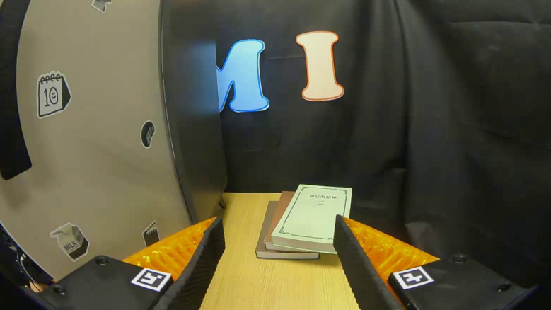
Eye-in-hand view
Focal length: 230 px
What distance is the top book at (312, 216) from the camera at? It's about 50.9 cm away.
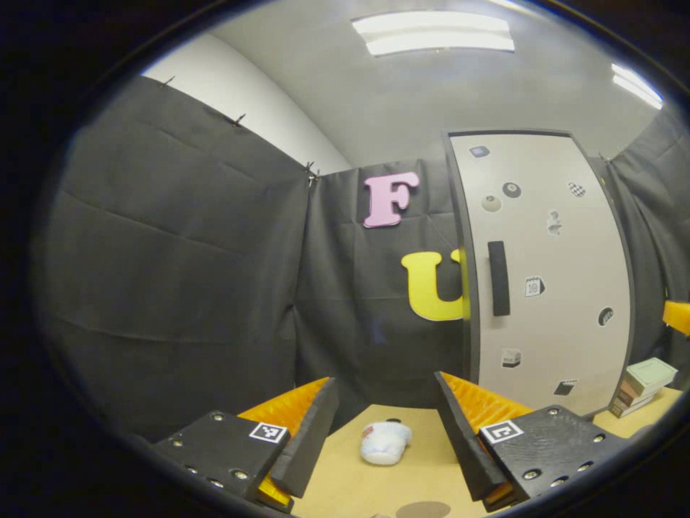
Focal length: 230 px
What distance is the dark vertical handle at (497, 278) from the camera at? It's about 35.5 cm away.
